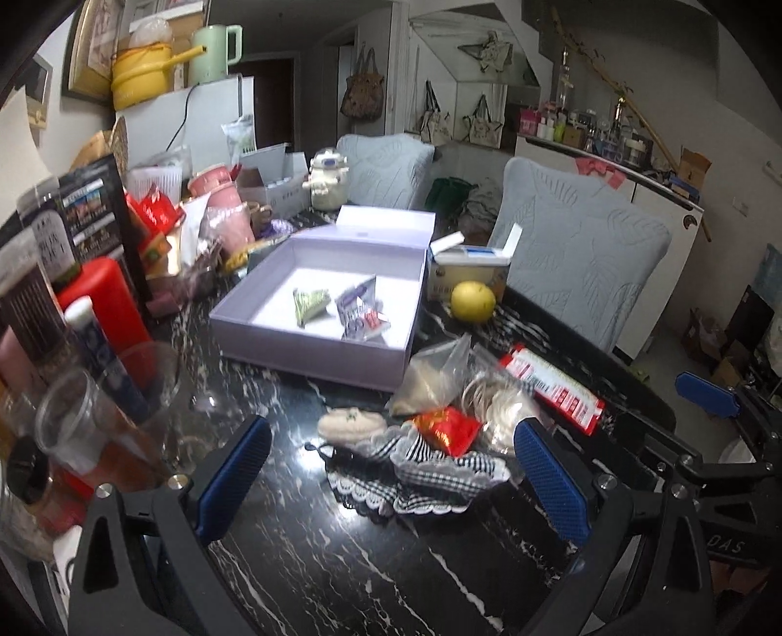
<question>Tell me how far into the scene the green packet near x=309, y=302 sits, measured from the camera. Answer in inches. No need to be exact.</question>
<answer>15 inches</answer>
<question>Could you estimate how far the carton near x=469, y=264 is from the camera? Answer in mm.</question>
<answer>391 millimeters</answer>
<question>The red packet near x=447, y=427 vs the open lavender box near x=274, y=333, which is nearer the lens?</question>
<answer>the red packet</answer>
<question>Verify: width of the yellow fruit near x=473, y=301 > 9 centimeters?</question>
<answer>no</answer>
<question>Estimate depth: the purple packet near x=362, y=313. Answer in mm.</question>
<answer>315 millimeters</answer>
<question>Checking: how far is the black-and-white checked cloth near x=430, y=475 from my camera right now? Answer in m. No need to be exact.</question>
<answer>0.18 meters</answer>
